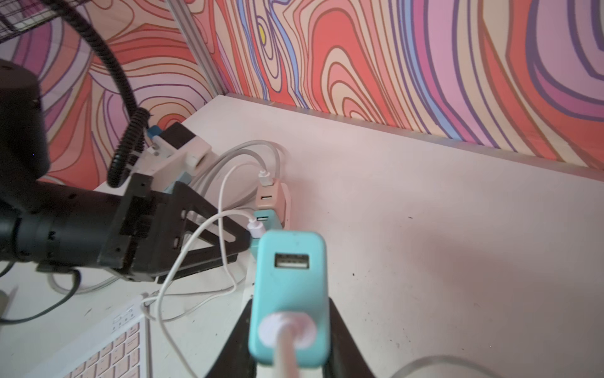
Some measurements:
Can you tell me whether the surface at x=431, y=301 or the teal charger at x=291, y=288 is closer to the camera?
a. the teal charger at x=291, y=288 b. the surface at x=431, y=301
a
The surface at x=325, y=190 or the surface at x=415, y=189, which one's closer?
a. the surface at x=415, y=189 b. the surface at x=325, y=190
a
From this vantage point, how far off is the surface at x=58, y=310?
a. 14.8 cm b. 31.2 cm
b
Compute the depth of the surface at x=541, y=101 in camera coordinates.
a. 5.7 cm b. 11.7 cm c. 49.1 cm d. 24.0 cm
d
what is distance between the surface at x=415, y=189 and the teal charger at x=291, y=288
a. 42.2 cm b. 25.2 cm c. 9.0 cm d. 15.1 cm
b
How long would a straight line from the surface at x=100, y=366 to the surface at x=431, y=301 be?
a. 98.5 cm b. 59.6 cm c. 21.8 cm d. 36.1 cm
d
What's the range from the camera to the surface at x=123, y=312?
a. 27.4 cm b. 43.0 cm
a
